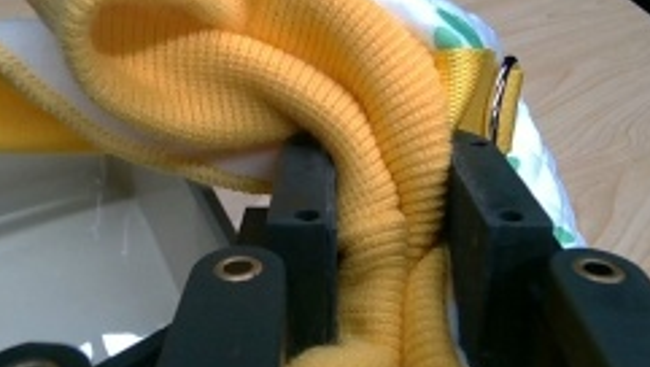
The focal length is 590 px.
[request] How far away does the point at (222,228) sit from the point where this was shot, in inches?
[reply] 9 inches
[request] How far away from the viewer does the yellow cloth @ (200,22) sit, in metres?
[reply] 0.09 metres
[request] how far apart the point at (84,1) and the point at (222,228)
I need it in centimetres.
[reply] 15 centimetres
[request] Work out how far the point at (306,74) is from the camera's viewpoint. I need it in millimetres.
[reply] 91 millimetres
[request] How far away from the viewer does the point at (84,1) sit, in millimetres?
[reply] 82 millimetres
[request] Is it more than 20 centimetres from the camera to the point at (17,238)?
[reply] yes
